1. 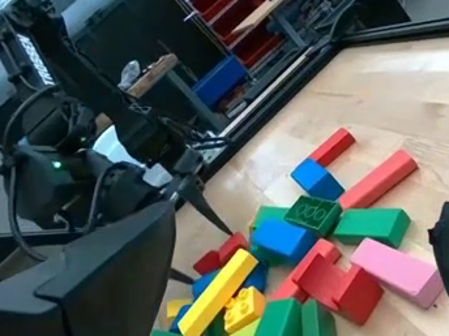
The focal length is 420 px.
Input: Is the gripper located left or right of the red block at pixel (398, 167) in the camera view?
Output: left
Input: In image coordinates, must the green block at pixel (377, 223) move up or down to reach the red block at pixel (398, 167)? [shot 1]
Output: up
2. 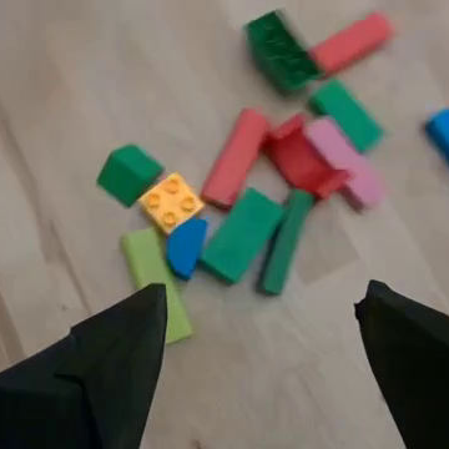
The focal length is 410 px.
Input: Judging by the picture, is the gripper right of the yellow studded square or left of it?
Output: right
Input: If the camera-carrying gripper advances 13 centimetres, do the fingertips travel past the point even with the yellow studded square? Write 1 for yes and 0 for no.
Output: 0
